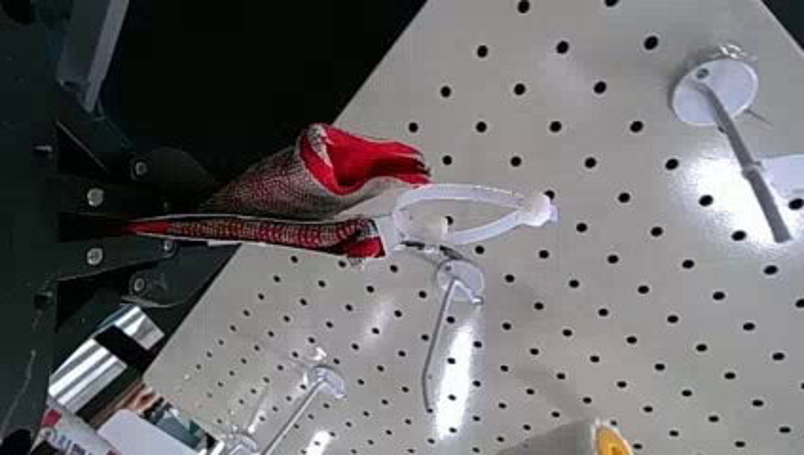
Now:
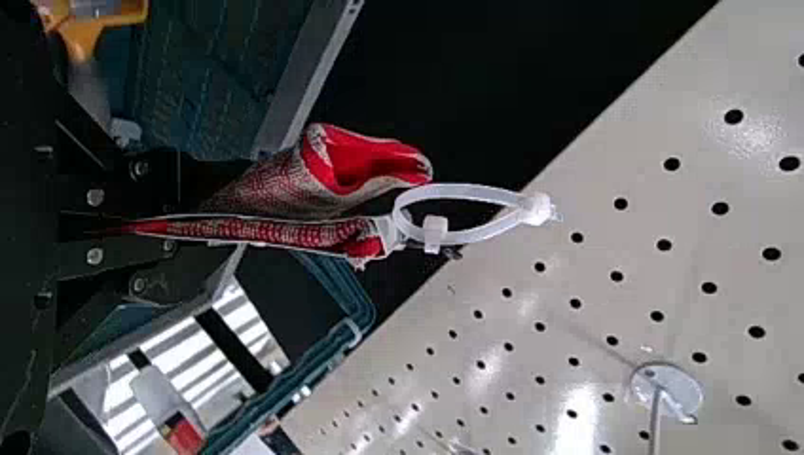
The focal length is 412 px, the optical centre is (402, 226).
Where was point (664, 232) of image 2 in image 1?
[445, 150]
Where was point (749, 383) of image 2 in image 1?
[511, 264]
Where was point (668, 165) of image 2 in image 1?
[441, 93]
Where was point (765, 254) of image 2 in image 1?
[510, 162]
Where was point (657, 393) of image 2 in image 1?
[452, 282]
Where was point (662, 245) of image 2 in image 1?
[445, 161]
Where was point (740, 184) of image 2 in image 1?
[490, 107]
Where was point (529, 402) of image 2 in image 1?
[365, 310]
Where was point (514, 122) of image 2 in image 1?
[326, 58]
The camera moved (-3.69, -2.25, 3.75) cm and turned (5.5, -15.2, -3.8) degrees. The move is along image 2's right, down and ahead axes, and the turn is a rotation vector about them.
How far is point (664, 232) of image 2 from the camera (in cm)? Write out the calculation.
Same point in image 1: (445, 150)
Lens distortion: small
Without the rotation = (445, 150) rotated by (-5.5, 15.2, 3.8) degrees = (564, 194)
Parallax in x = 564 - 664 = -100 px
Pixels from centre = 564 - 402 = 162 px
Depth = (focal length * move right - pixels from centre * move ahead) / parallax = (412 * (-3.69) - 162 * 3.75) / (-100) = (-1520.28 - 607.5) / (-100) = -2127.78 / (-100) = 21.3 cm
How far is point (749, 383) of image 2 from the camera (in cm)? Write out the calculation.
Same point in image 1: (511, 264)
Lens distortion: small
Without the rotation = (511, 264) rotated by (-5.5, 15.2, 3.8) degrees = (638, 324)
Parallax in x = 638 - 749 = -111 px
Pixels from centre = 638 - 402 = 236 px
Depth = (focal length * move right - pixels from centre * move ahead) / parallax = (412 * (-3.69) - 236 * 3.75) / (-111) = (-1520.28 - 885) / (-111) = -2405.28 / (-111) = 21.7 cm
